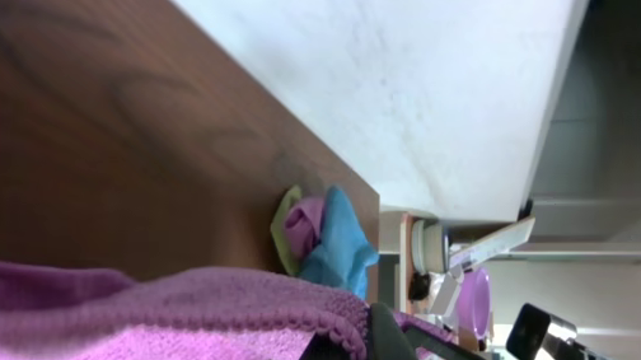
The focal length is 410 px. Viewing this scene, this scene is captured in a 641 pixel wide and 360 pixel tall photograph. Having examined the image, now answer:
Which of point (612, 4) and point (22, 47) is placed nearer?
point (22, 47)

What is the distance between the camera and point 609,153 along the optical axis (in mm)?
2745

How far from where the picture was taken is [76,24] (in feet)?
0.967

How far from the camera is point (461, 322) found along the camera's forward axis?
1.700 m

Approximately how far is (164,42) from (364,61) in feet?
0.802

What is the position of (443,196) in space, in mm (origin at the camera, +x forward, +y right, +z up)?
(1164, 354, -47)

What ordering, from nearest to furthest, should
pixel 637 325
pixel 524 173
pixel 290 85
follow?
pixel 290 85
pixel 524 173
pixel 637 325

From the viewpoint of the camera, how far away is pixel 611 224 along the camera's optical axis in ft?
8.596

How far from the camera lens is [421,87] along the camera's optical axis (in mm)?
581

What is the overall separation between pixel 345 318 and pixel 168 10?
37.1 cm

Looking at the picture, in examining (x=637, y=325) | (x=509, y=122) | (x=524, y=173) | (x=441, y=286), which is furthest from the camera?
(x=637, y=325)

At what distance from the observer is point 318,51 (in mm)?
494

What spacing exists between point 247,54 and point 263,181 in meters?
0.152

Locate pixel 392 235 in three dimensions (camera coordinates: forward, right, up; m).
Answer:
(1.353, 0.240, -0.184)

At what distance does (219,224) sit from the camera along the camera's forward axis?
1.415ft

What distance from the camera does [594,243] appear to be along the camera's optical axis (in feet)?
7.271

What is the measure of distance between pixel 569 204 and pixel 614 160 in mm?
441

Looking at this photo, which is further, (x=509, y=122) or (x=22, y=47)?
(x=509, y=122)

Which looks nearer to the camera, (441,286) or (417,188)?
(417,188)

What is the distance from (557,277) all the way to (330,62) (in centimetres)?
276.4

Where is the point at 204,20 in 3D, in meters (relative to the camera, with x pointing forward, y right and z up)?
(0.424, -0.116, 0.160)

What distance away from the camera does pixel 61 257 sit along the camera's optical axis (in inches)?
10.92

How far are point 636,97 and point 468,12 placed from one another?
10.395 ft
